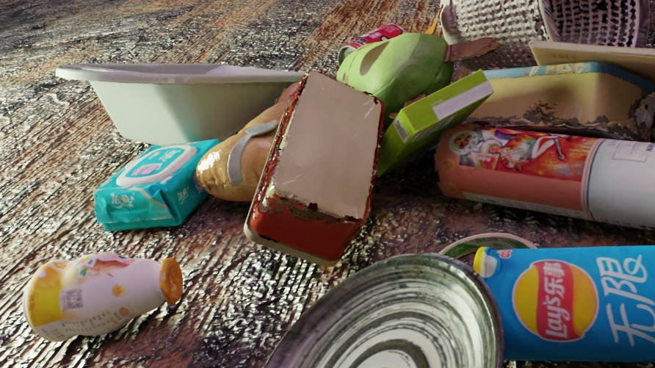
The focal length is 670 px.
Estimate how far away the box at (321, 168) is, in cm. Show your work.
Endpoints: (353, 87), (294, 256)
Real span ~ 15.4 cm
Span in the image = sqrt((353 - 294)**2 + (256 - 87)**2) = 179 px
Distance from the camera = focal length * real span / span in the image = 670 * 15.4 / 179 = 57.6 cm
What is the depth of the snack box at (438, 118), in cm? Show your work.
Endpoints: (378, 157), (493, 91)
Real span ~ 12.5 cm
Span in the image = sqrt((493 - 378)**2 + (157 - 91)**2) = 133 px
Distance from the camera = focal length * real span / span in the image = 670 * 12.5 / 133 = 63.0 cm
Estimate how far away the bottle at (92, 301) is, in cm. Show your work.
Endpoints: (23, 307), (182, 278)
Real span ~ 12.5 cm
Span in the image = sqrt((182 - 23)**2 + (307 - 278)**2) = 162 px
Distance from the camera = focal length * real span / span in the image = 670 * 12.5 / 162 = 51.7 cm
